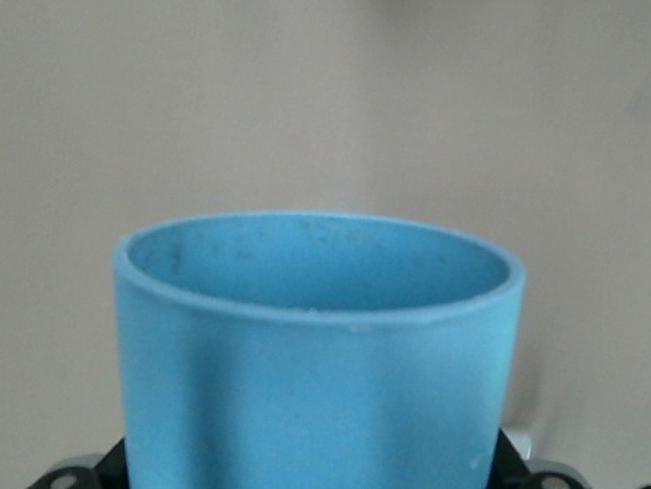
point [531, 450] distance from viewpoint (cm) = 51.2
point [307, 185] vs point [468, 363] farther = point [307, 185]
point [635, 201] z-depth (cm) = 40.4
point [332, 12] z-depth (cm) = 36.5
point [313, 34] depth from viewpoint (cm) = 37.2
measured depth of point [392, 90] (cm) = 38.4
